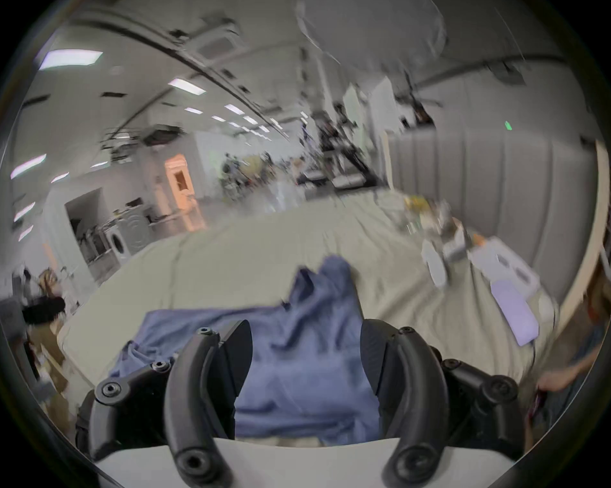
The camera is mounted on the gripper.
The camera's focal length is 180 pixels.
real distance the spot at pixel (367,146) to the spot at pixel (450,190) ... 3293mm
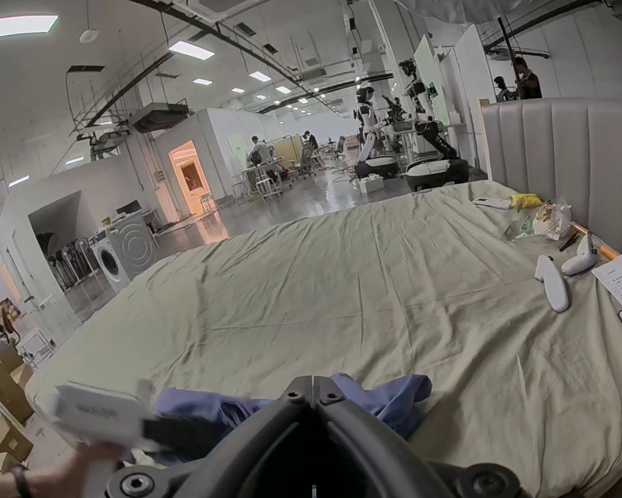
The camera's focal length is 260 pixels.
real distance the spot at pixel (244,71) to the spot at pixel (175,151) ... 3152mm
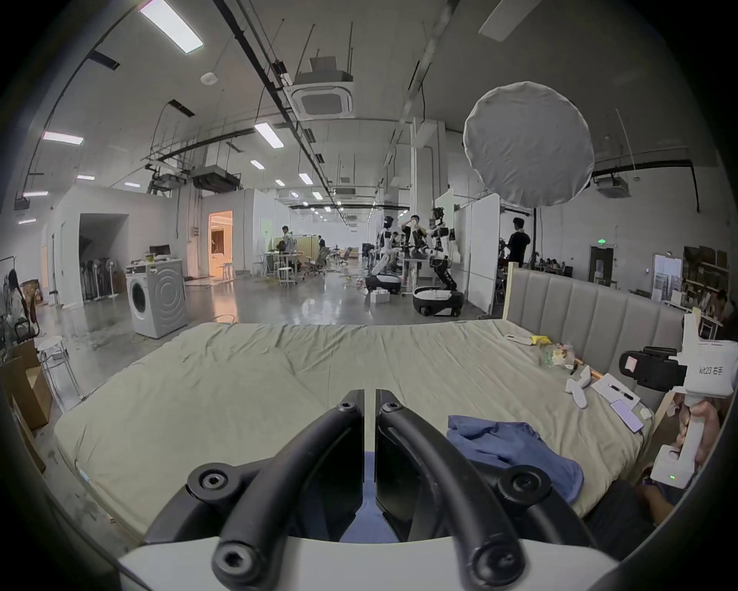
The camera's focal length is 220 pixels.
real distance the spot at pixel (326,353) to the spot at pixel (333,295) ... 3391mm
